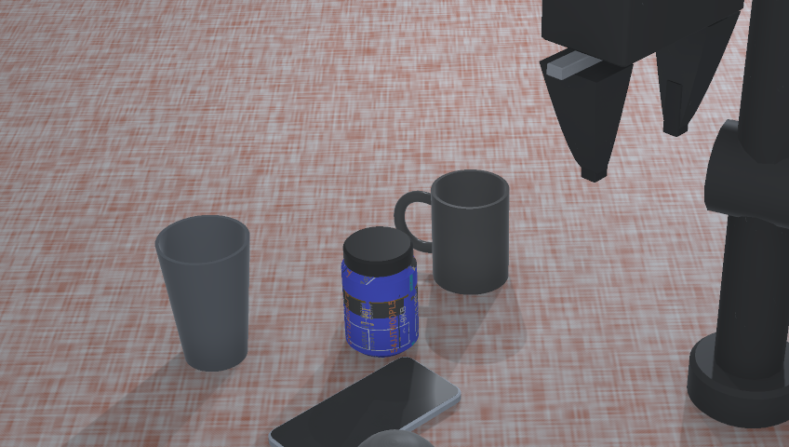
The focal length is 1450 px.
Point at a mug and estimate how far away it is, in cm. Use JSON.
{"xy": [464, 231], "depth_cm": 122.1}
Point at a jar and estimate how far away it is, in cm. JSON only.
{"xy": [380, 291], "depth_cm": 114.1}
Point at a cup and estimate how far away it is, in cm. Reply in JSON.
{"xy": [207, 288], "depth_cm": 112.1}
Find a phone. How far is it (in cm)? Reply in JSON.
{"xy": [370, 408], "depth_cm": 111.3}
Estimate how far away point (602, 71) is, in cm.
65.9
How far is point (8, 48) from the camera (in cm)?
173.1
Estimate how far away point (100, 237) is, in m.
1.356
